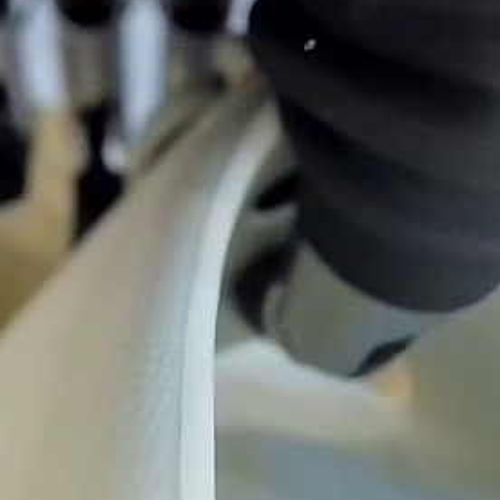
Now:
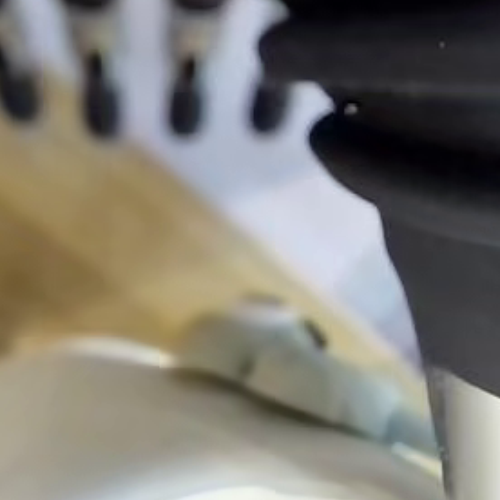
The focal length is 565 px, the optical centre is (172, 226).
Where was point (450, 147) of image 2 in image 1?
on the gripper
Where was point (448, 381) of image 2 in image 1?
on the gripper
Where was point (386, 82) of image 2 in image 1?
on the gripper
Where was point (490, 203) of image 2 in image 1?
on the gripper
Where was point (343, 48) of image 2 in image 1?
on the gripper
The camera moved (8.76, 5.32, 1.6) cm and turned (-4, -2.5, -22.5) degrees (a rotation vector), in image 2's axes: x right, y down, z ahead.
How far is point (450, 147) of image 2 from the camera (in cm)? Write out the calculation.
Same point in image 1: it moves with the camera, so can't triangulate
Depth ≈ 7.0 cm
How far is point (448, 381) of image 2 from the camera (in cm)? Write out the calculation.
Same point in image 1: it moves with the camera, so can't triangulate
Depth ≈ 9.4 cm
